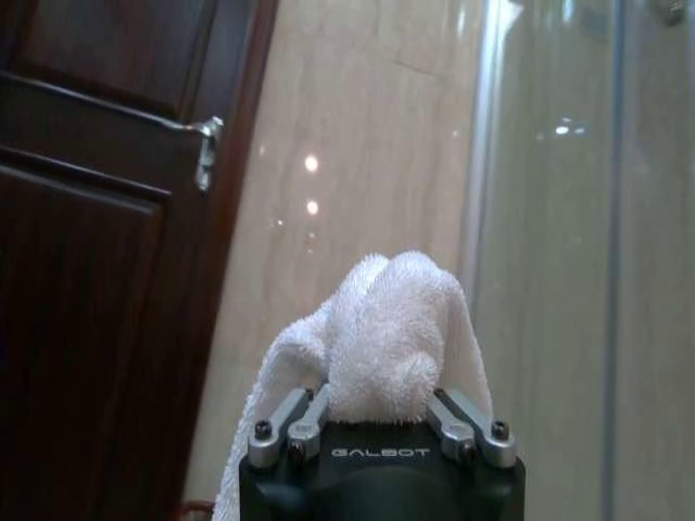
From this vantage point, how far off is the spot at (506,25)?
[a] 106.1 centimeters
[b] 191.9 centimeters
-> a
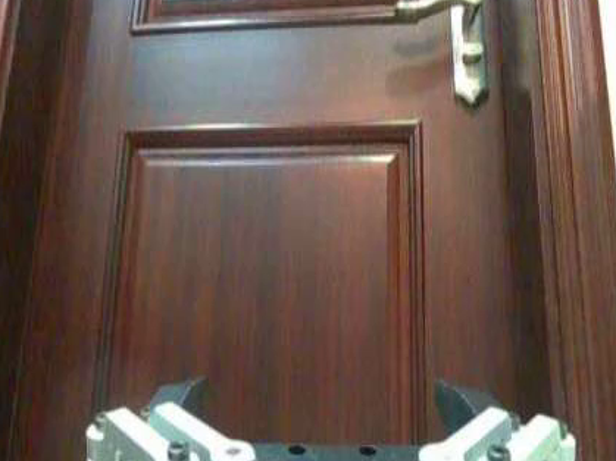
From this vantage point, how far off is the spot at (355,234)?
[a] 173.5 centimeters
[b] 106.8 centimeters
[c] 281.8 centimeters
[d] 65.7 centimeters
-> d
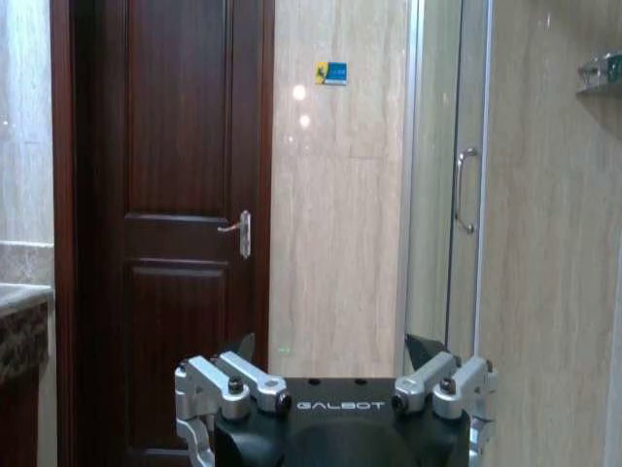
From this vantage point, how far off is the spot at (56,404)?
[a] 35.3 centimeters
[b] 227.2 centimeters
[c] 122.1 centimeters
[d] 65.7 centimeters
-> c
